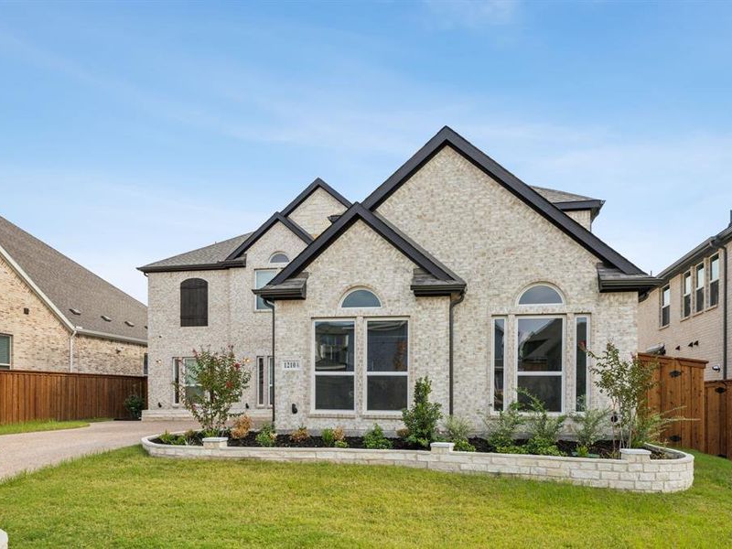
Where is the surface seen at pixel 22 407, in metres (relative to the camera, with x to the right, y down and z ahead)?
(-11.74, 4.55, 19.82)

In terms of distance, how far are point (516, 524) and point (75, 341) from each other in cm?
2190

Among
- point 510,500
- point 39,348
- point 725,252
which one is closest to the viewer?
point 510,500

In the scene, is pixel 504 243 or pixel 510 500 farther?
pixel 504 243

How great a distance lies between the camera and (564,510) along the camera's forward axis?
793 cm

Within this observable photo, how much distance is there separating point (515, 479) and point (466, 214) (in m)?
6.08

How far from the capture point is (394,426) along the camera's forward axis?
12.3 m

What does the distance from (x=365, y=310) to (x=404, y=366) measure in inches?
58.2

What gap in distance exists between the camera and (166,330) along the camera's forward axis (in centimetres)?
2232

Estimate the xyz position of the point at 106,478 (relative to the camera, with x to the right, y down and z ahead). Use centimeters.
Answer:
(-426, 335, 951)

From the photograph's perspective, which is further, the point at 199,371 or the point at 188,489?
the point at 199,371

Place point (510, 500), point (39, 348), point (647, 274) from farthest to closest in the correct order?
point (39, 348) → point (647, 274) → point (510, 500)

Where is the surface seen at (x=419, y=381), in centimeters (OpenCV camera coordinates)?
(107, 214, 1150)

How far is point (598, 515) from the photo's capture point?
7738 millimetres

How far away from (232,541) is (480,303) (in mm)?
7861

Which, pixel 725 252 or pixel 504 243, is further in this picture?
pixel 725 252

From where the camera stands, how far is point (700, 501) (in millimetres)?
8557

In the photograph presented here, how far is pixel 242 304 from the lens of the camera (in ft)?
71.1

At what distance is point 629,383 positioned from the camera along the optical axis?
10.1m

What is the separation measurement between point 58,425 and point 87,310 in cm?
924

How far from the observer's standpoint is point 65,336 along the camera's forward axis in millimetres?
23659

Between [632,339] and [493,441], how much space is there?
12.3ft

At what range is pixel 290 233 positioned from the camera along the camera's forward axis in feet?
70.4
